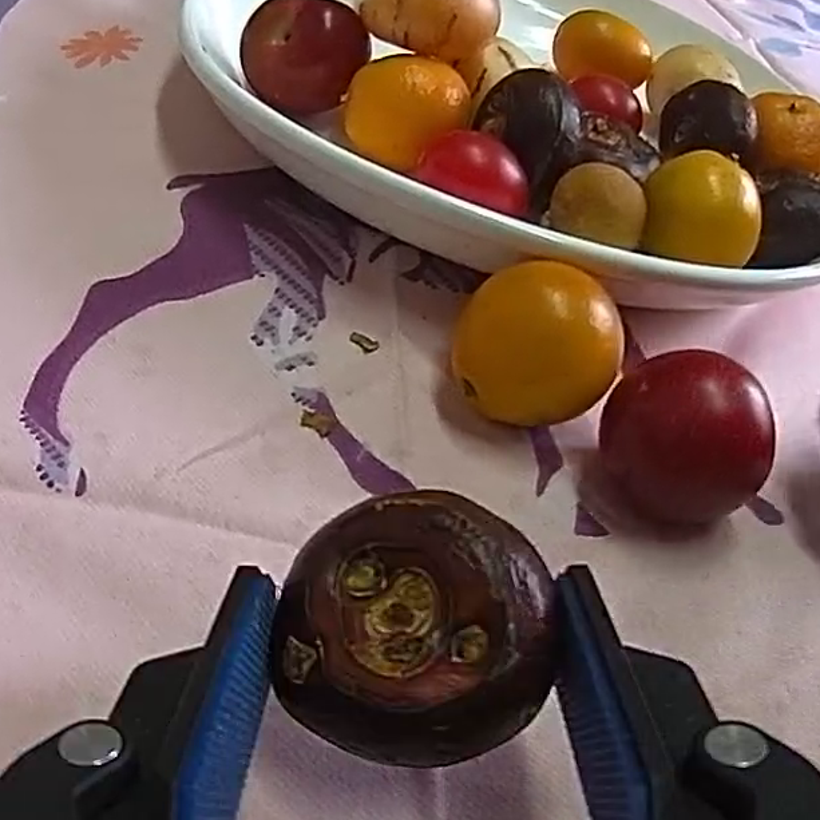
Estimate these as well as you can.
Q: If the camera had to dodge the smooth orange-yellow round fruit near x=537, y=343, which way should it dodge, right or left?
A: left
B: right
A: A
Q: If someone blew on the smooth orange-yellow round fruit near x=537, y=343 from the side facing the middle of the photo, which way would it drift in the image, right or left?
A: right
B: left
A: A
